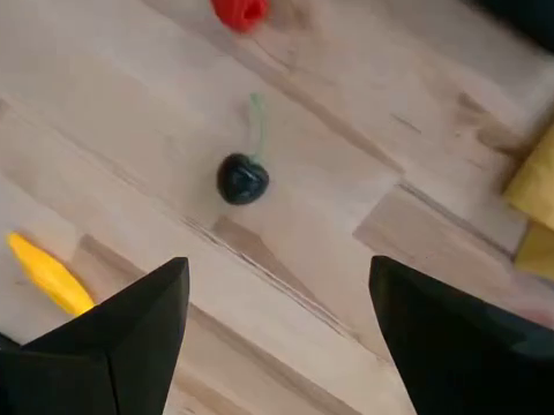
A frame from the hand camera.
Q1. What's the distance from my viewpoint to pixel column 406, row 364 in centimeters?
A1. About 8.8 centimeters.

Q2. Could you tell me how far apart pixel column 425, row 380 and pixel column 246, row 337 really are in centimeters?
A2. About 16.0 centimeters.

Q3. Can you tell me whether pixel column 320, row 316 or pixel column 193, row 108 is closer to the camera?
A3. Pixel column 193, row 108.

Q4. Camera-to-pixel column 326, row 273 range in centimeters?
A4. About 21.8 centimeters.

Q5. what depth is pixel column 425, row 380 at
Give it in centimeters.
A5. About 8.1 centimeters.

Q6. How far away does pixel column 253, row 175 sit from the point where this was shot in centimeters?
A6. About 17.9 centimeters.

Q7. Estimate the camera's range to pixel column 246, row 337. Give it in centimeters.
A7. About 22.7 centimeters.

